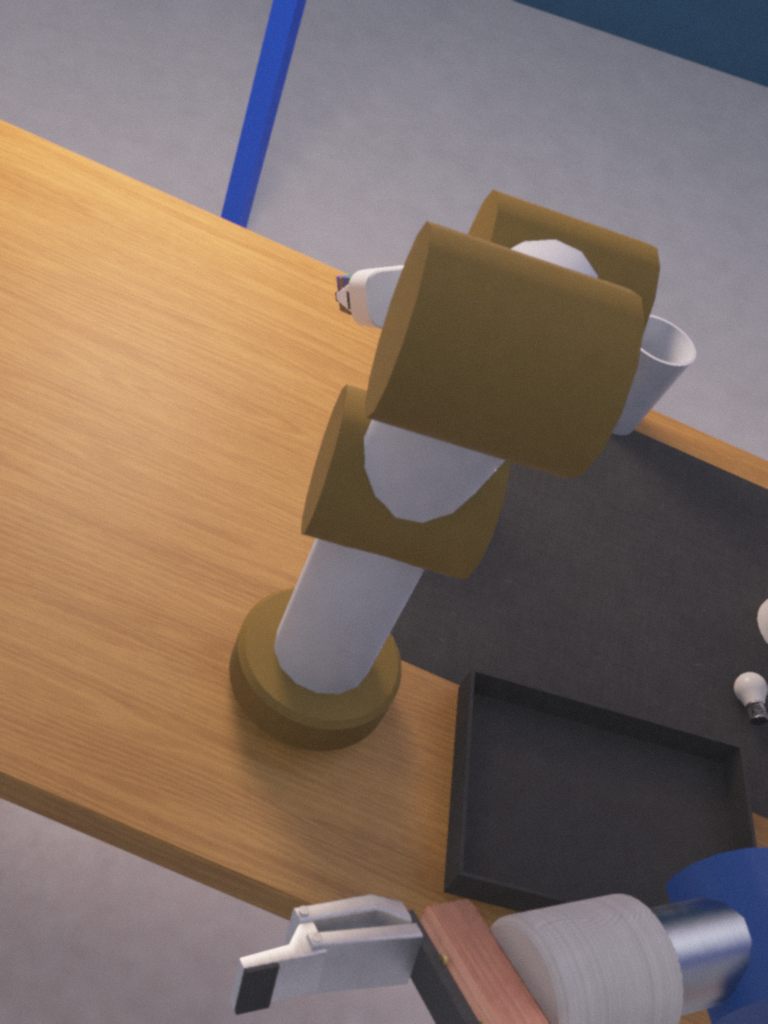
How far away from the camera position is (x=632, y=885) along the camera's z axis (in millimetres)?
711

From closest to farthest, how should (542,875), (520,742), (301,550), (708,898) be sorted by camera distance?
(708,898) → (542,875) → (520,742) → (301,550)

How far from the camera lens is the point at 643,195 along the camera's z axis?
9.940 feet

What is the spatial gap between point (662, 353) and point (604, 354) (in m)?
0.62

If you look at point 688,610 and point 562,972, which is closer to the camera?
point 562,972

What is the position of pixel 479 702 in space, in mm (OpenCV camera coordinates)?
(67, 134, 770)

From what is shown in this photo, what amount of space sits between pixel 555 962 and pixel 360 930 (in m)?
0.08

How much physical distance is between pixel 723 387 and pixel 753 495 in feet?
5.11

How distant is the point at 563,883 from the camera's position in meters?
0.70

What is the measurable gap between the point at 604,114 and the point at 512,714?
2.93 meters

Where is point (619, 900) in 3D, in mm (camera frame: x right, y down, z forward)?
(105, 173, 488)

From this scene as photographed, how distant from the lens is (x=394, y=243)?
8.127ft

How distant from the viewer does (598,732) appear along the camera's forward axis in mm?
785

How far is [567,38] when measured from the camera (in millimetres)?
3619

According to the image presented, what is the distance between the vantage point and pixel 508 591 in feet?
2.80

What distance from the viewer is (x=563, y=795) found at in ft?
2.43

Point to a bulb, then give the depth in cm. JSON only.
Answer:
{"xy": [752, 696], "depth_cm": 83.5}

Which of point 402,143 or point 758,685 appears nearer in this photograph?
point 758,685
